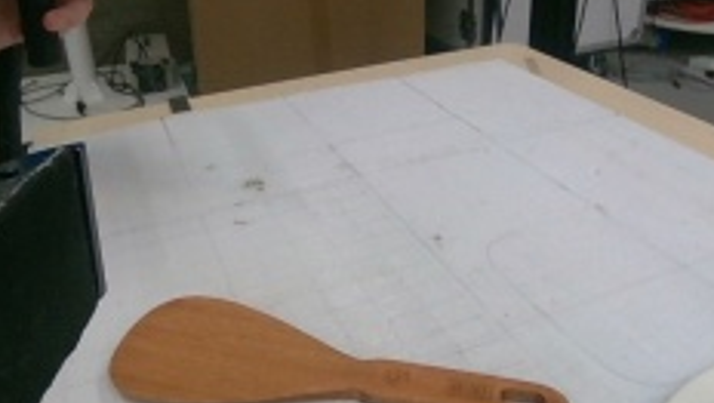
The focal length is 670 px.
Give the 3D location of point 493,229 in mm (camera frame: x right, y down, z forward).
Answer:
(91, 18, 450)

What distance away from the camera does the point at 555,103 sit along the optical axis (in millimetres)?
636

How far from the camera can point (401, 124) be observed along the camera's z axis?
23.97 inches

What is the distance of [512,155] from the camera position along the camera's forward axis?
1.784 feet

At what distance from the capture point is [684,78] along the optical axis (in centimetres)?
250.9

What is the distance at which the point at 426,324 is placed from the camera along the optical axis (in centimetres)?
36.9

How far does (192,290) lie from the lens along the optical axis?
0.404 m

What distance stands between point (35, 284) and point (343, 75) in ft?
2.269

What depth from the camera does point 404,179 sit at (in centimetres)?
51.7

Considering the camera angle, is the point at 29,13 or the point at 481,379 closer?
the point at 481,379

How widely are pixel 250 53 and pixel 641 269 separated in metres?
1.767

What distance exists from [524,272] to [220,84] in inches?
69.79

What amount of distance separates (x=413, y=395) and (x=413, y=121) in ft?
1.133

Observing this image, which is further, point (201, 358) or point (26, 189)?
point (201, 358)

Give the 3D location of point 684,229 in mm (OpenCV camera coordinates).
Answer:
(211, 17, 437)

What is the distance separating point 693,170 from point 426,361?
0.290m

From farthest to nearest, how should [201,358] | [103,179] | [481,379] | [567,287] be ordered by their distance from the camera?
[103,179] → [567,287] → [201,358] → [481,379]

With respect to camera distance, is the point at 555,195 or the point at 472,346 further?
the point at 555,195

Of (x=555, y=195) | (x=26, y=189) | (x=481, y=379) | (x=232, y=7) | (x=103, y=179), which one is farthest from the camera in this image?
(x=232, y=7)

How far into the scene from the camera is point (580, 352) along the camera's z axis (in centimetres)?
34.5

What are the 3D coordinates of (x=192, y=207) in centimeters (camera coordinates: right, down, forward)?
(-12.1, 0.4, 49.3)

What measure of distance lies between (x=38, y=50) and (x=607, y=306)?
0.396 m

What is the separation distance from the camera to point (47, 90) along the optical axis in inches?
91.40
